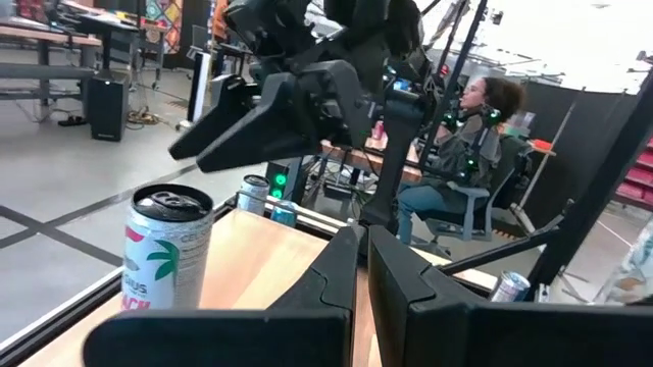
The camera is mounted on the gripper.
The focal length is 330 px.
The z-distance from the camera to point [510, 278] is 0.642 m.
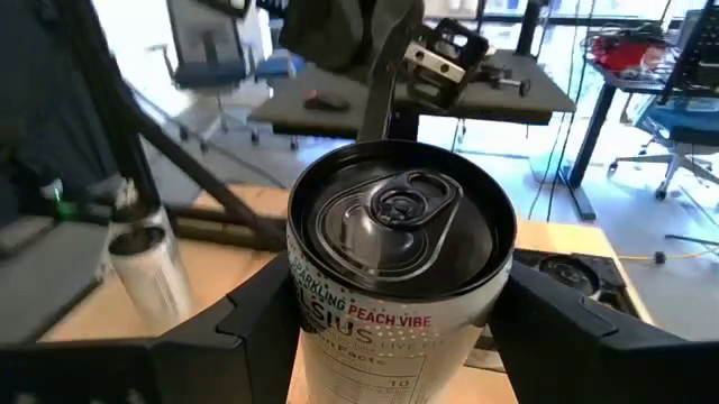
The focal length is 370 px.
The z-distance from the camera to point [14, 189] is 0.636 m.
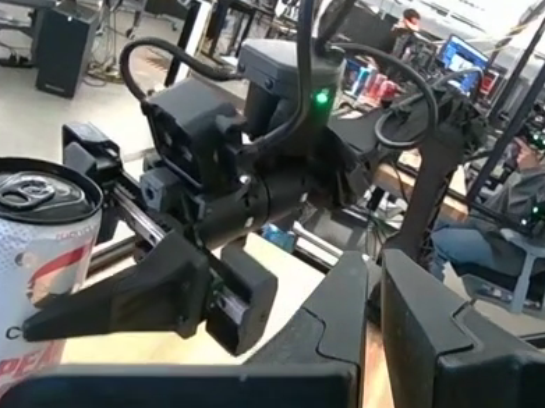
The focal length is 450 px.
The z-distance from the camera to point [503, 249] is 2.027 m.
